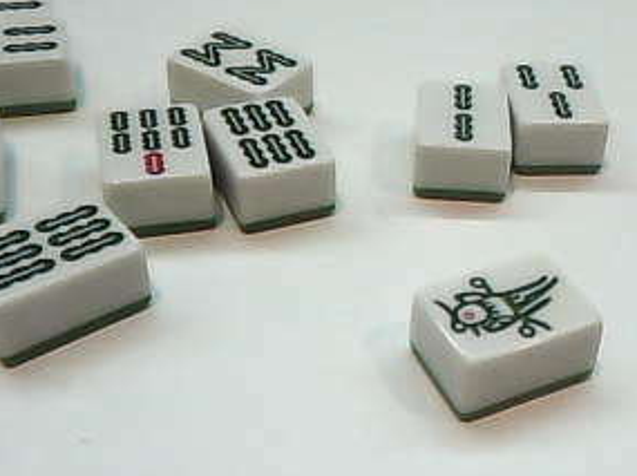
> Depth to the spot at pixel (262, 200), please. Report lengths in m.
0.324
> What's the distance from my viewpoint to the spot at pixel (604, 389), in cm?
27.4
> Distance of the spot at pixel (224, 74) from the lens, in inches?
14.4
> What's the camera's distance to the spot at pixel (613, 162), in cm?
36.3
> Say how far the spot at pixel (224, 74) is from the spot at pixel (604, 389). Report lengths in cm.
17.6
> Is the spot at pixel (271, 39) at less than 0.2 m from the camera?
No.
